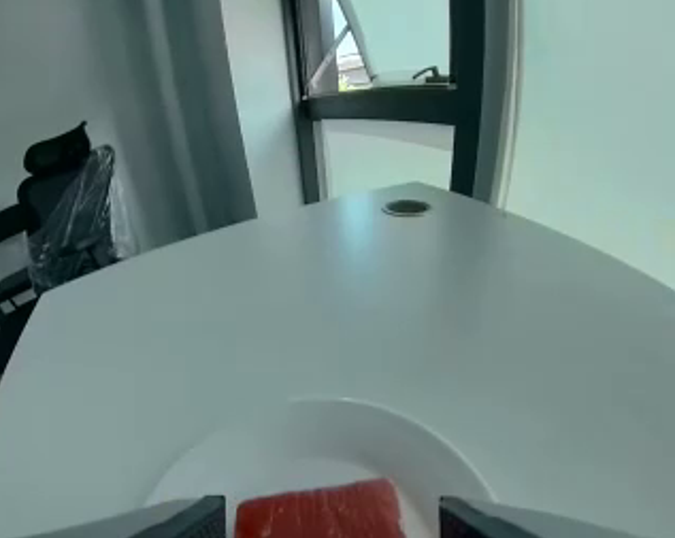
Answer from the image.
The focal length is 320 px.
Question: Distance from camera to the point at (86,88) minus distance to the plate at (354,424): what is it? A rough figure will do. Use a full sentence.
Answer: The point at (86,88) sits deeper in the scene than the plate at (354,424), by 1477 millimeters.

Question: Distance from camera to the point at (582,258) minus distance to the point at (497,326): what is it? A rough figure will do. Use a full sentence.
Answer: The point at (582,258) sits deeper in the scene than the point at (497,326), by 80 millimeters.

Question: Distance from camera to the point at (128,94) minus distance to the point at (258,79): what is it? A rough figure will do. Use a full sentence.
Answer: The point at (128,94) sits deeper in the scene than the point at (258,79), by 523 millimeters.

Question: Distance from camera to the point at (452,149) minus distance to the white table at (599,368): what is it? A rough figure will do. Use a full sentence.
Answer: The point at (452,149) sits deeper in the scene than the white table at (599,368), by 659 millimeters.

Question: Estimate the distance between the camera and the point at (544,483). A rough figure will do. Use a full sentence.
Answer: In camera coordinates, the point at (544,483) has a depth of 106 millimeters.

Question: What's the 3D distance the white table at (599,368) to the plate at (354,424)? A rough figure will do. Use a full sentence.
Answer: A straight line from the white table at (599,368) to the plate at (354,424) would be 155 millimeters long.

